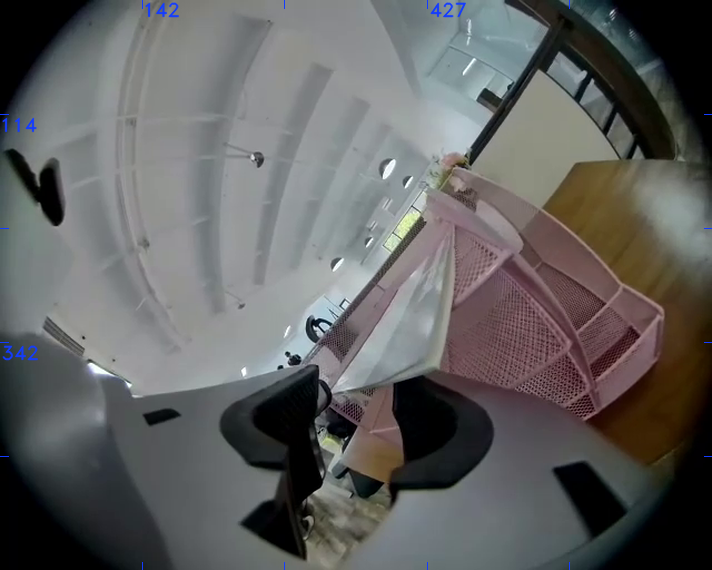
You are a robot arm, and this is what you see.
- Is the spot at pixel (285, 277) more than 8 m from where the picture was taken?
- No.
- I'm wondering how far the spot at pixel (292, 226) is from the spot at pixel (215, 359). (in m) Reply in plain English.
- Straight-line distance, the spot at pixel (215, 359) to the spot at pixel (292, 226): 3.97 m.
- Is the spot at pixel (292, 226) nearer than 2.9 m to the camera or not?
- No.
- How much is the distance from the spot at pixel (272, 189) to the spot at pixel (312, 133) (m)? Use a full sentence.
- As the crow flies, the spot at pixel (272, 189) to the spot at pixel (312, 133) is 1.36 m.
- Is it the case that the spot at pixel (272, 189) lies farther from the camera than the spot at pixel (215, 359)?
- No.
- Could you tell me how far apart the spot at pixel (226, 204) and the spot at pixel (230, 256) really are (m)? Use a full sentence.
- Measured in 3D, the distance from the spot at pixel (226, 204) to the spot at pixel (230, 256) is 1.16 m.
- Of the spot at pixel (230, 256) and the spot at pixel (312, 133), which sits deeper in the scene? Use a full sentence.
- Comparing how far the spot at pixel (230, 256) and the spot at pixel (312, 133) are from the camera, the farther is the spot at pixel (230, 256).
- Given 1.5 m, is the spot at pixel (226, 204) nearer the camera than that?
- No.
